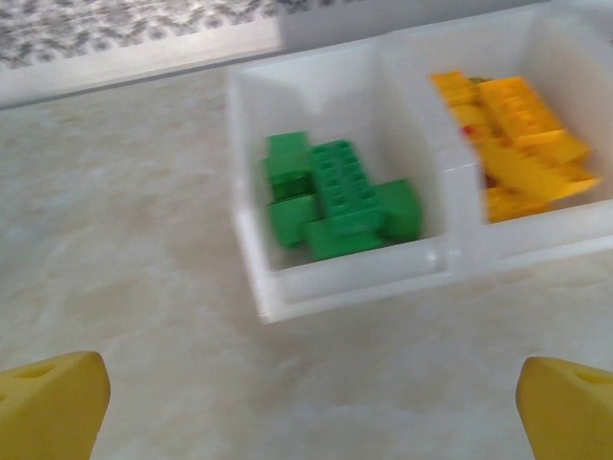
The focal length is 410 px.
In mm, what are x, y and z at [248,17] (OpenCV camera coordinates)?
(-60, -221, 425)

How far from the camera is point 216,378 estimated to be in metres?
0.247

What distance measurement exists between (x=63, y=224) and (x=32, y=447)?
0.311 m

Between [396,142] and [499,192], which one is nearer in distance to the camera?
[499,192]

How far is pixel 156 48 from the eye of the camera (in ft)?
1.432

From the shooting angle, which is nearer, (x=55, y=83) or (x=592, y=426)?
(x=592, y=426)

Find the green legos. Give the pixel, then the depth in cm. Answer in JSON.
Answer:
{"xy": [336, 197], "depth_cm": 24.3}

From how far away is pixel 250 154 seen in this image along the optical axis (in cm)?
25.6

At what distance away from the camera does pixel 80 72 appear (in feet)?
1.461

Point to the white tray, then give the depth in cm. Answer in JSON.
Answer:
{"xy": [346, 281], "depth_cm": 23.1}

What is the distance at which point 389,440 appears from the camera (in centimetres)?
21.6

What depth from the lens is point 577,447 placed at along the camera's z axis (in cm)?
7.5

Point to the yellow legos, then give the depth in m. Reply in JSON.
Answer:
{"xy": [521, 144], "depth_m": 0.270}

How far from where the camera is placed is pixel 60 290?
300 millimetres

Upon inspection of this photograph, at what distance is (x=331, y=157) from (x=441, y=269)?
0.333 feet

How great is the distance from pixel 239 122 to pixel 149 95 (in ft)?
0.727

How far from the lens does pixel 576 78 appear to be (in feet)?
0.888

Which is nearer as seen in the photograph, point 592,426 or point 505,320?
point 592,426

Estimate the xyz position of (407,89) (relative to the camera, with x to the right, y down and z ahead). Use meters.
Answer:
(0.064, -0.089, 0.260)

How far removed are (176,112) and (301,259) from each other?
0.223 meters
